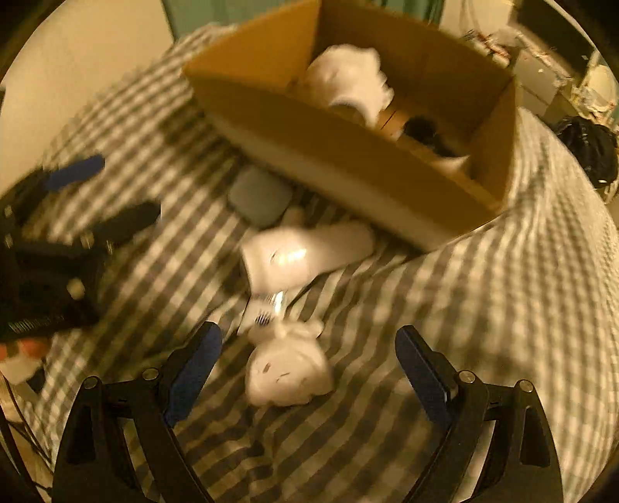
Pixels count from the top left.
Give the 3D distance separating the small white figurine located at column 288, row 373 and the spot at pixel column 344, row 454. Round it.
Around 5 cm.
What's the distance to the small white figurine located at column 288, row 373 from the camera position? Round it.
Around 11 cm.
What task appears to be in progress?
Picking up small objects
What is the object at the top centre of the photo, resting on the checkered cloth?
It is an open cardboard box with some items inside.
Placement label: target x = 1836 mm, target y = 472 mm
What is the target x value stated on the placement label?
1836 mm
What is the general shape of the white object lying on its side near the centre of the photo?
It is roughly cylindrical.
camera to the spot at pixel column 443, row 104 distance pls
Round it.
Around 18 cm.
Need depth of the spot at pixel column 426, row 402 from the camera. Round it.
Around 7 cm.
